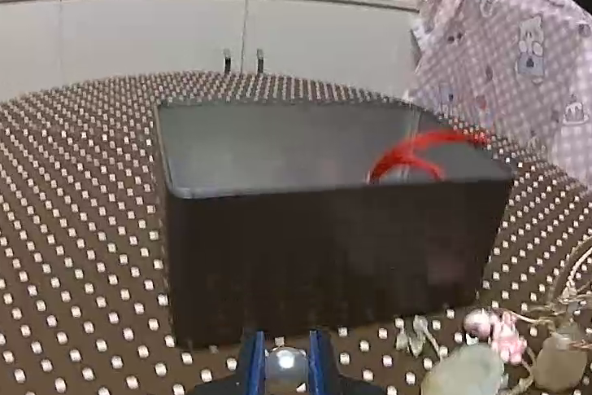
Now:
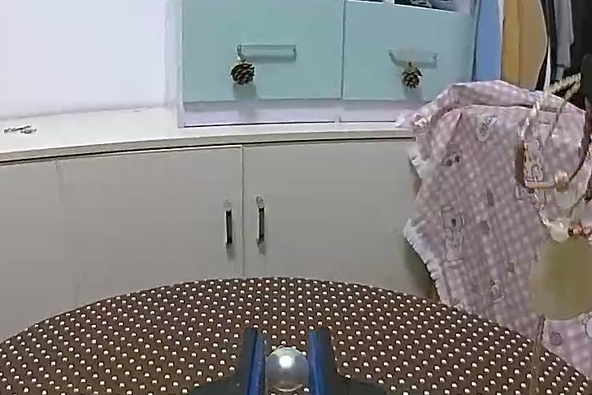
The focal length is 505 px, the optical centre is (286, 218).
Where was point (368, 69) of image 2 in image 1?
out of view
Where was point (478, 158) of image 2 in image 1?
[479, 35]
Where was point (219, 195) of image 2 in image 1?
[219, 42]
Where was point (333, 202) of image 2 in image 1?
[333, 62]
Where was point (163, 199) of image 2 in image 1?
[163, 43]
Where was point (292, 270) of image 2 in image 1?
hidden
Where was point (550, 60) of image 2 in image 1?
out of view
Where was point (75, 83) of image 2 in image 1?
out of view
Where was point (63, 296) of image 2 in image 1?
hidden
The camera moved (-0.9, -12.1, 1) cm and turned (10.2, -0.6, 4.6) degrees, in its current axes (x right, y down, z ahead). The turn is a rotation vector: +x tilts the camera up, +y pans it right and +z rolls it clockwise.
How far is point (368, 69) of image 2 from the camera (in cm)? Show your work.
Match in image 1: out of view, so can't triangulate
Estimated depth ≈ 113.2 cm
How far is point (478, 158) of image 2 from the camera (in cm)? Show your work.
Match in image 1: (479, 35)
Lens distortion: too large to triangulate
Estimated depth ≈ 101.7 cm
